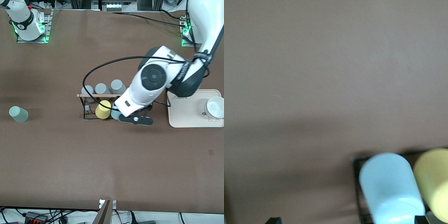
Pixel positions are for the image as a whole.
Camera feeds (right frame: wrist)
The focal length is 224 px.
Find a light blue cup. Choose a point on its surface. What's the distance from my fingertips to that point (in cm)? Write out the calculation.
Where the fingertips would meet: at (349, 220), depth ≈ 16.4 cm
Light blue cup: at (390, 194), depth ≈ 24.9 cm
Ahead = object depth - fingertip depth = 24.9 - 16.4 = 8.5 cm
Right of the fingertips ≈ 4.1 cm
Down from the fingertips ≈ 0.3 cm
Total distance = √(ahead² + right² + down²) = √(8.5² + 4.1² + 0.3²) = 9.4 cm
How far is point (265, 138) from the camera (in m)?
0.37
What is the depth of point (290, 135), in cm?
37.1
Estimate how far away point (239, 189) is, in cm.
37.7
